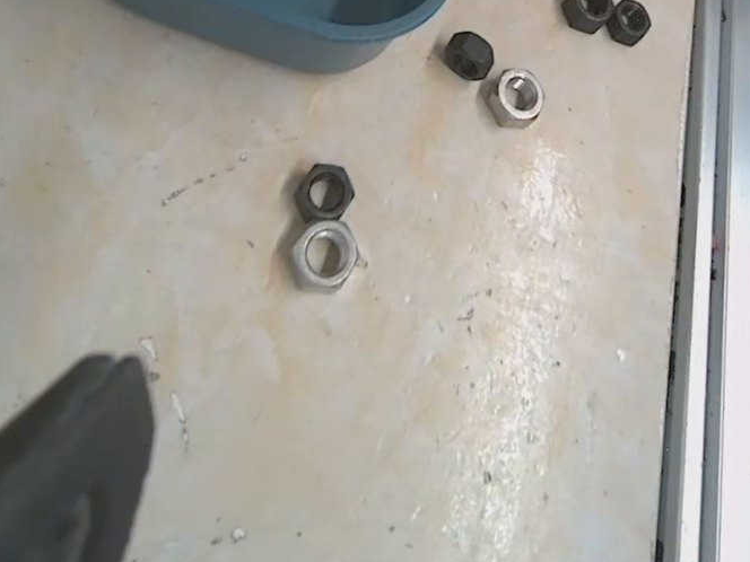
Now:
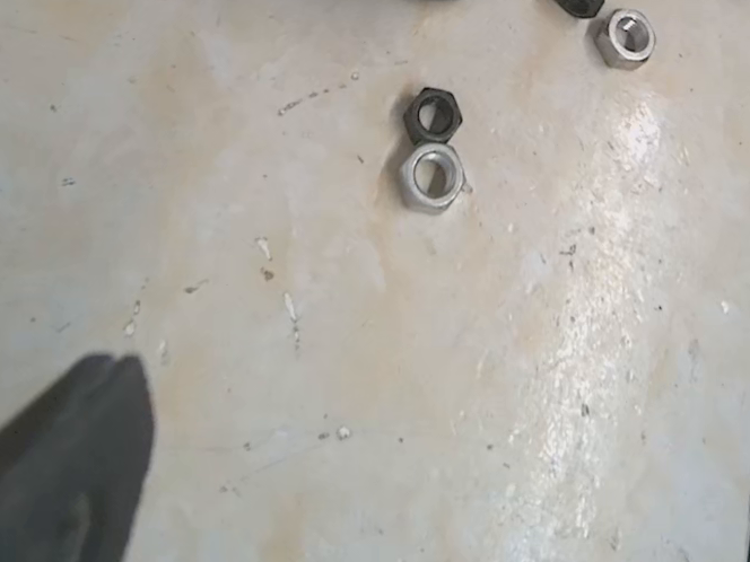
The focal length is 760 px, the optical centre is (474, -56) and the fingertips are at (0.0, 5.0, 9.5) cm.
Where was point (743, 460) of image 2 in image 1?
[644, 508]
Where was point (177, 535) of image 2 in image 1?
out of view
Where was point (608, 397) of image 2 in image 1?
[510, 462]
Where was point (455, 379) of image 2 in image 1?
[354, 463]
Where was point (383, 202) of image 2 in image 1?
[275, 286]
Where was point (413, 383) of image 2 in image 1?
[311, 472]
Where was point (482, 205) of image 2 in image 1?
[378, 279]
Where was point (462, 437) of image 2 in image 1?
[363, 522]
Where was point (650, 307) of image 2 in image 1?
[548, 364]
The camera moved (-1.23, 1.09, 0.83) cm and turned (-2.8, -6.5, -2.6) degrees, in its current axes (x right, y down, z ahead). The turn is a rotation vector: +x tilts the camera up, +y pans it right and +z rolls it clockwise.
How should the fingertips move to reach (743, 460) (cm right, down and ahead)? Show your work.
Same point in image 1: (644, 508)
Lens distortion: small
Corrected for the turn = (644, 508) rotated by (2.8, 6.5, 2.6) degrees = (704, 477)
Disparity in x = 704 − 743 = -39 px
Pixels from centre = 704 − 474 = 230 px
Depth = (focal length × move right − pixels from centre × move ahead) / disparity = (760 × (-1.23) − 230 × 0.83) / (-39) = (-934.8 − 190.9) / (-39) = -1125.7 / (-39) = 28.9 cm
Right of the camera ≈ 10.2 cm
Down from the camera ≈ 18.3 cm
From the fingertips = (right, down, depth) − fingertips = (10.2, 18.3, 28.9) − (0.0, 5.0, 9.5) = (10.2, 13.3, 19.4) cm
Between the fingers? no
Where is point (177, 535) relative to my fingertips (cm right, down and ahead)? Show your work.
Same point in image 1: out of view, so can't triangulate
Estimated depth ≈ 23.1 cm
Right of the camera ≈ -9.1 cm
Down from the camera ≈ 16.8 cm
From the fingertips = (right, down, depth) − fingertips = (-9.1, 16.8, 23.1) − (0.0, 5.0, 9.5) = (-9.1, 11.8, 13.6) cm
Between the fingers? no
